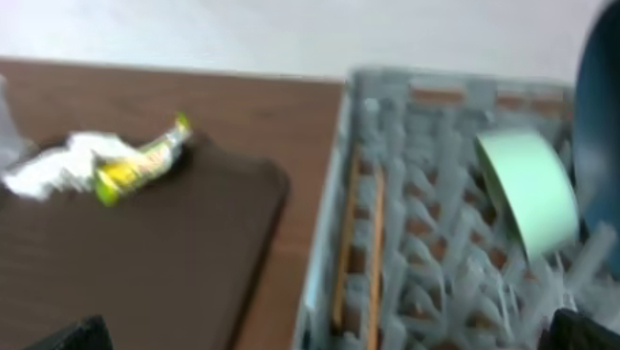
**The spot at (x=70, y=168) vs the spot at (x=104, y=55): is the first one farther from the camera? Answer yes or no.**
No

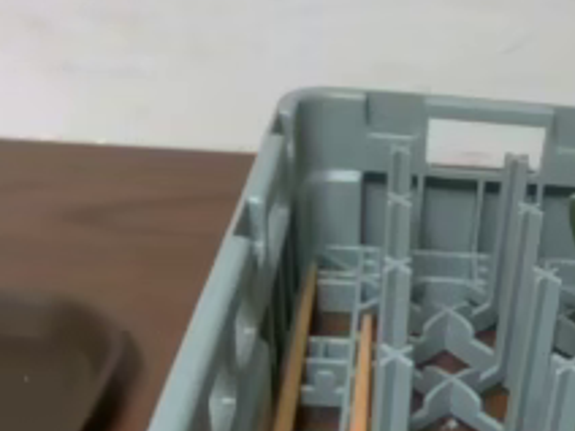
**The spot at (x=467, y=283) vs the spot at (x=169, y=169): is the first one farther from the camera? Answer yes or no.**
No

